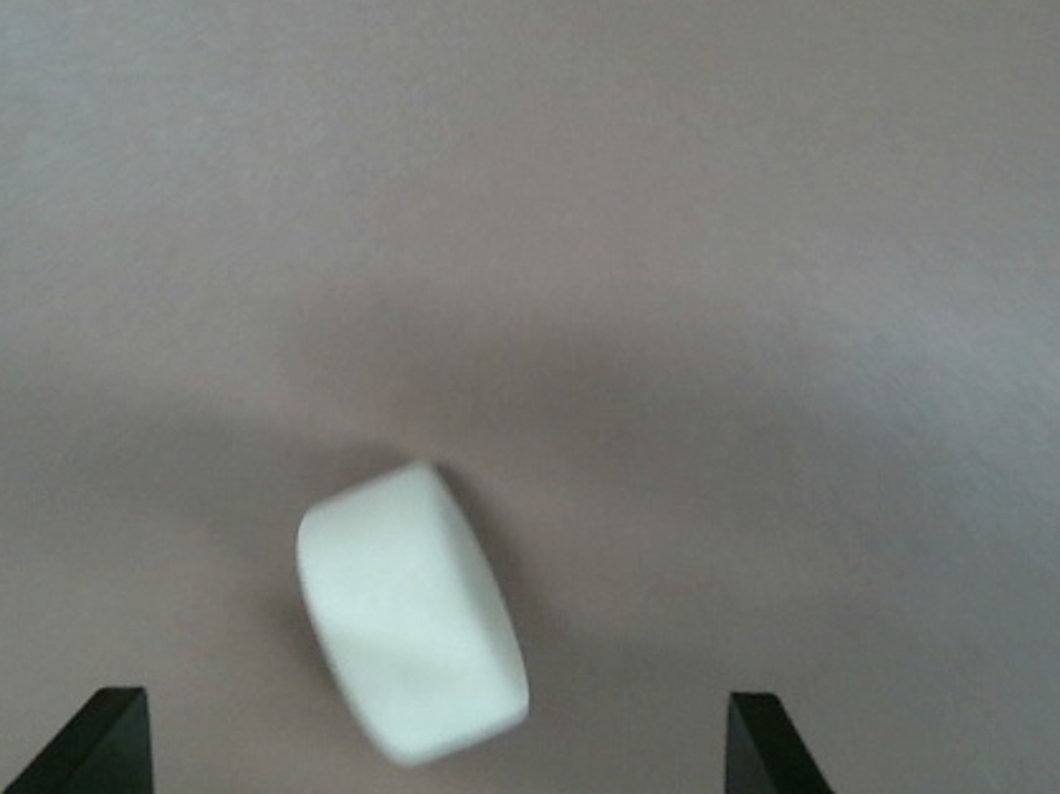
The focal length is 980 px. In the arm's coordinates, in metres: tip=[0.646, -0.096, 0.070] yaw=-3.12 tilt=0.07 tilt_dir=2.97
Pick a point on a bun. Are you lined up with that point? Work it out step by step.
Bun: pixel (413, 610)
Spot straight below the gripper: (436, 652)
Gap right in the picture ≈ -0.005 m
Gap up in the picture ≈ 0.009 m
Picture right, in the arm's axes = (cos(yaw), sin(yaw)) = (cos(-3.12), sin(-3.12)) = (-1.000, -0.022)
Picture up, in the arm's axes = (-sin(yaw), cos(yaw)) = (0.022, -1.000)
Move = gap right · picture right + gap up · picture up = -0.005 · (-1.000, -0.022) + 0.009 · (0.022, -1.000) = (0.005, -0.009) m
Target = tip + move = (0.646, -0.096) + (0.005, -0.009) = (0.651, -0.105) m
Length of the move = √(0.005² + (-0.009)²) = 0.010 m
Lined up (within 0.02 m)? 0.010 < 0.02, so yes
